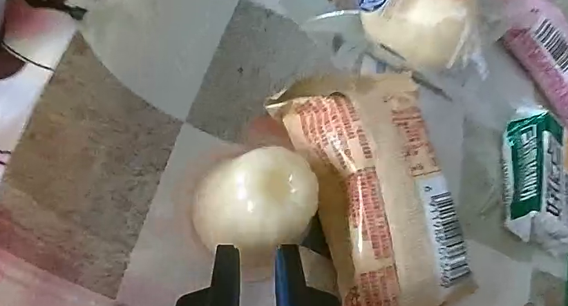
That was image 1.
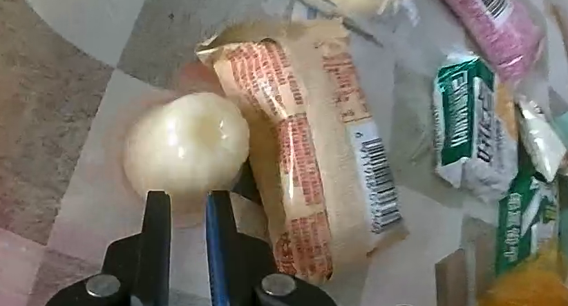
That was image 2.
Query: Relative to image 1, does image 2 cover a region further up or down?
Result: down
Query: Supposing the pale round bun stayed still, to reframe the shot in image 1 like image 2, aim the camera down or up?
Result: down
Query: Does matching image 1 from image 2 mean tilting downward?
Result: no
